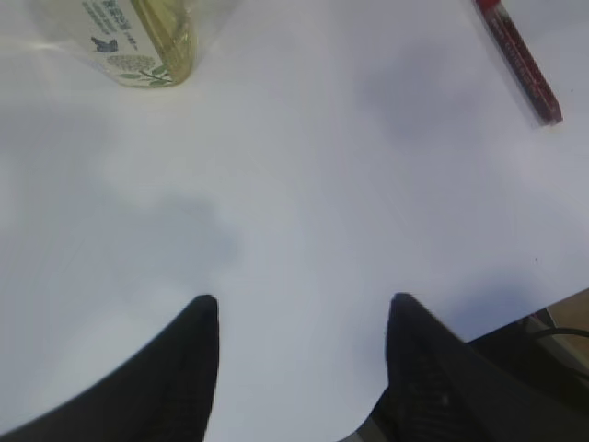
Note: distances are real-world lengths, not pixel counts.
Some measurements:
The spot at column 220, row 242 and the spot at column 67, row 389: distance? 5.5 in
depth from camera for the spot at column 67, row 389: 12.2 in
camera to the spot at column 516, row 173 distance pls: 13.3 in
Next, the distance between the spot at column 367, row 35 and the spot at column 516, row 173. 6.0 in
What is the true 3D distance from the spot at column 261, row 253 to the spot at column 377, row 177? 4.0 in
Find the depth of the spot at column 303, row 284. 12.7 in
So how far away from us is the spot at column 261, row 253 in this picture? 12.7 in
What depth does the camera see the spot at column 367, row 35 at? 13.5 in
